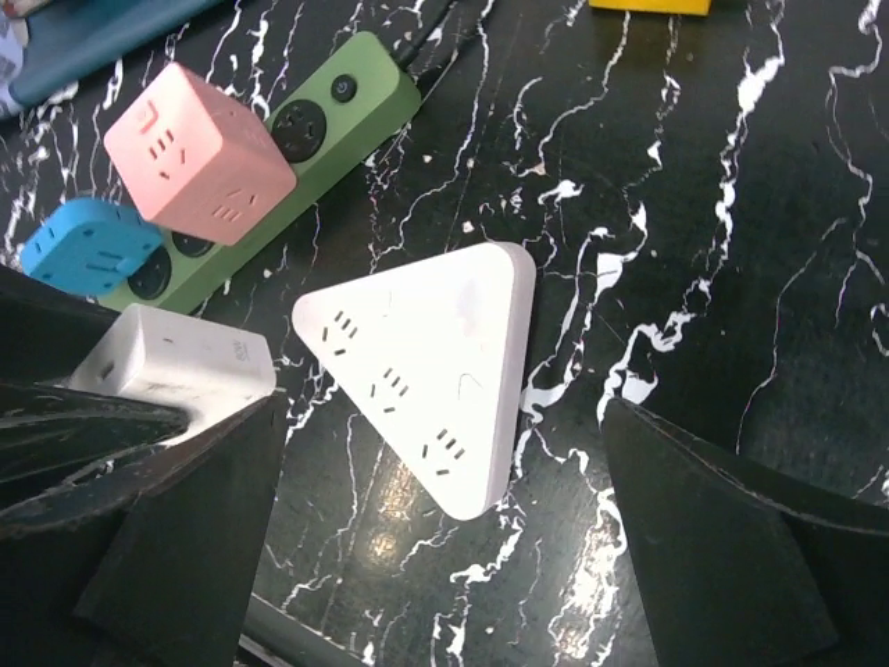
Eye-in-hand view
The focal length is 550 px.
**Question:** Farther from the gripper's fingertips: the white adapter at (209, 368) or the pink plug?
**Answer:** The pink plug.

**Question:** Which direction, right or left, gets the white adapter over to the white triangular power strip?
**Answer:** Right.

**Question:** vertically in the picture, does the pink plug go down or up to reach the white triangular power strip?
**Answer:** Down.

